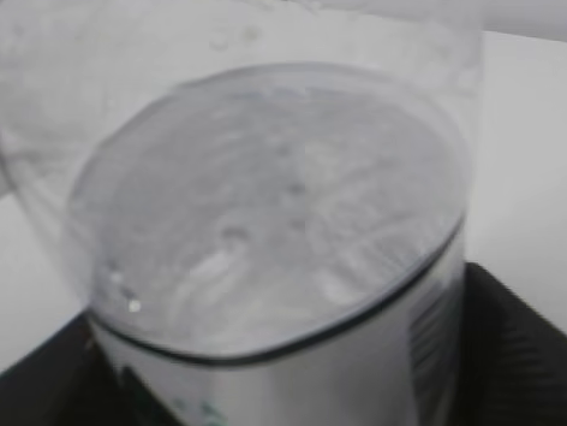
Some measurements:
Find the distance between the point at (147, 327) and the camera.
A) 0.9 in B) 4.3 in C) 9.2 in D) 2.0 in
B)
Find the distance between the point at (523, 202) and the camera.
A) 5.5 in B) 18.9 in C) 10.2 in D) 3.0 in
C)
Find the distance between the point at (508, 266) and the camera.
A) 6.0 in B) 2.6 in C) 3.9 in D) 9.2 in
D)
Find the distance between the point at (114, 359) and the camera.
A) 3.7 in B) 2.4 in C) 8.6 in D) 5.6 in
A)
